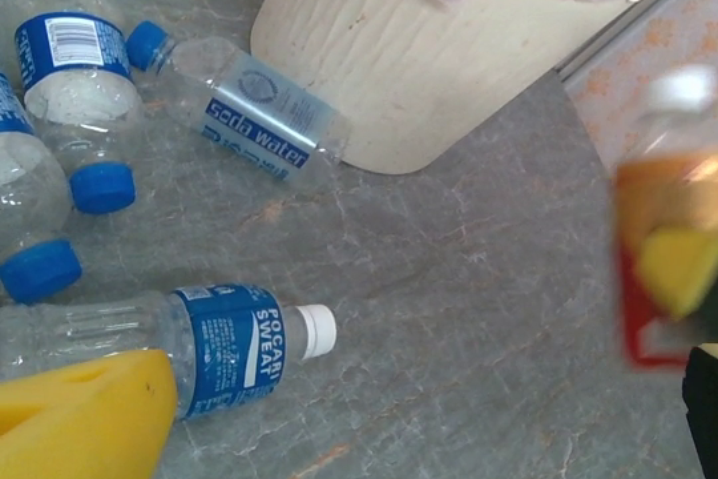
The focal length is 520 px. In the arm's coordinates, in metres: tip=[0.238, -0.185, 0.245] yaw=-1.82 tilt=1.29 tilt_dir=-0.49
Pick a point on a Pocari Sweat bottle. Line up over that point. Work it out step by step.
Pocari Sweat bottle: at (81, 99)
Spot straight below the gripper: below the picture
Error right in the picture ~ -0.096 m
Error up in the picture ~ 0.186 m
Picture right, in the arm's axes = (cos(yaw), sin(yaw)) = (cos(-1.82), sin(-1.82)) = (-0.247, -0.969)
Picture up, in the arm's axes = (-sin(yaw), cos(yaw)) = (0.969, -0.247)
Move = error right * picture right + error up * picture up = -0.096 * (-0.247, -0.969) + 0.186 * (0.969, -0.247) = (0.204, 0.047) m
New position = tip + move = (0.238, -0.185) + (0.204, 0.047) = (0.442, -0.138) m
Length of the move = sqrt(0.204**2 + 0.047**2) = 0.209 m
Lined up already (within 0.02 m)? 0.209 >= 0.02, so no
